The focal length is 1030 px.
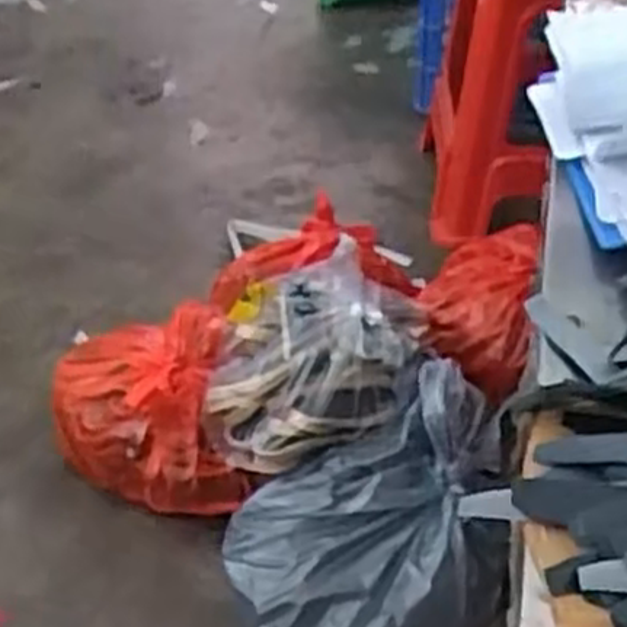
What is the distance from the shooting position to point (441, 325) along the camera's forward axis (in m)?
1.467

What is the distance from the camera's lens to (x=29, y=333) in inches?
63.60

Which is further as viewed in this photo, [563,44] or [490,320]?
[490,320]

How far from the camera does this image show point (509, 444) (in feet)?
1.666

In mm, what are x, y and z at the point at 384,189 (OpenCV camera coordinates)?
(134, -236, 1999)

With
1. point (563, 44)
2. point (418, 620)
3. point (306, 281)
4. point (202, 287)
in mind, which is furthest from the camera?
point (202, 287)

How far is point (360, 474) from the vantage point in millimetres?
1185

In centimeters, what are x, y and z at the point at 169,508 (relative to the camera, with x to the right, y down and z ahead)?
(-18.7, 25.4, 133.1)

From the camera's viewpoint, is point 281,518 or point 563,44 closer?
point 563,44

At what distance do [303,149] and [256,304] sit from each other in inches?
35.22

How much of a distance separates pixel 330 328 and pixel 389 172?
84.9 centimetres

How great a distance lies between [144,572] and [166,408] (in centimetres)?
22.6

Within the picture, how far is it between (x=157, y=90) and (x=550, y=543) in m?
2.034

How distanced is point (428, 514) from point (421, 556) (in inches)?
1.90

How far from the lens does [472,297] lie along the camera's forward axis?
1.439 metres

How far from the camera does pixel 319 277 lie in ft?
4.269

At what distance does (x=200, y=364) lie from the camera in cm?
133.2

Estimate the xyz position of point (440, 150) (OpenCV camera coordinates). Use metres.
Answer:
(0.237, -0.307, 1.987)

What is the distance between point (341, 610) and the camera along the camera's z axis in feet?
3.793

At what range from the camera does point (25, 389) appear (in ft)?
5.126

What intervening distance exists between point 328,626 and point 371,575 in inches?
3.03

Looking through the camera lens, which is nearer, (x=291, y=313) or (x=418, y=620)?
(x=418, y=620)

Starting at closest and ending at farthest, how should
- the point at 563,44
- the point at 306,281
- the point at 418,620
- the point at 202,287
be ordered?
1. the point at 563,44
2. the point at 418,620
3. the point at 306,281
4. the point at 202,287
